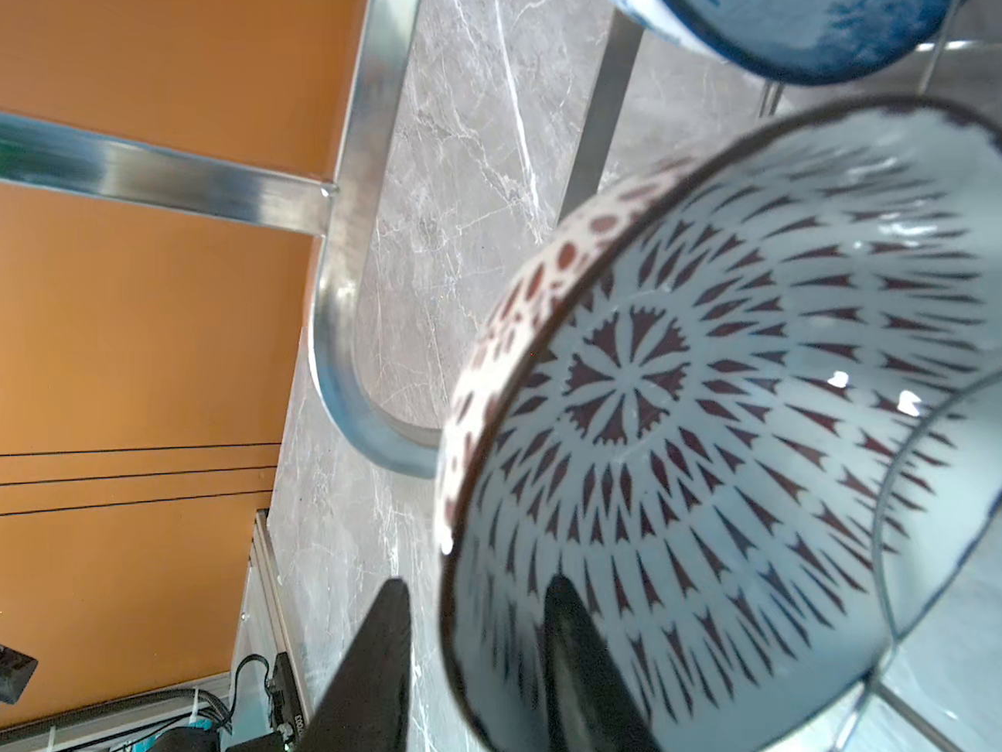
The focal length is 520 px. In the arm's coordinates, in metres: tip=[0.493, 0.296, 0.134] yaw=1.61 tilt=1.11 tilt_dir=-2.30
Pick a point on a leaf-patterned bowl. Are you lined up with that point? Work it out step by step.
Leaf-patterned bowl: at (737, 325)
Where the gripper would land if lowered straight down: (528, 595)
Offset right in the image ≈ 0.022 m
Offset up in the image ≈ 0.051 m
Image right, in the arm's axes = (cos(yaw), sin(yaw)) = (cos(1.61), sin(1.61)) = (-0.039, 0.999)
Image up, in the arm's axes = (-sin(yaw), cos(yaw)) = (-0.999, -0.039)
Move = offset right × image right + offset up × image up = 0.022 × (-0.039, 0.999) + 0.051 × (-0.999, -0.039) = (-0.052, 0.020) m
Goal = tip + move = (0.493, 0.296) + (-0.052, 0.020) = (0.441, 0.316) m
Distance to move = √((-0.052)² + 0.020²) = 0.056 m
Lined up (within 0.02 m)? 0.056 ≥ 0.02, so no
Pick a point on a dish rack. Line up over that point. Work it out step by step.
Dish rack: at (26, 151)
Where the gripper would land if lowered straight down: (528, 595)
Offset right in the image ≈ -0.035 m
Offset up in the image ≈ 0.075 m
Image right, in the arm's axes = (cos(yaw), sin(yaw)) = (cos(1.61), sin(1.61)) = (-0.039, 0.999)
Image up, in the arm's axes = (-sin(yaw), cos(yaw)) = (-0.999, -0.039)
Move = offset right × image right + offset up × image up = -0.035 × (-0.039, 0.999) + 0.075 × (-0.999, -0.039) = (-0.074, -0.038) m
Goal = tip + move = (0.493, 0.296) + (-0.074, -0.038) = (0.419, 0.258) m
Distance to move = √((-0.074)² + (-0.038)²) = 0.083 m
Already lined up (within 0.02 m)? 0.083 ≥ 0.02, so no
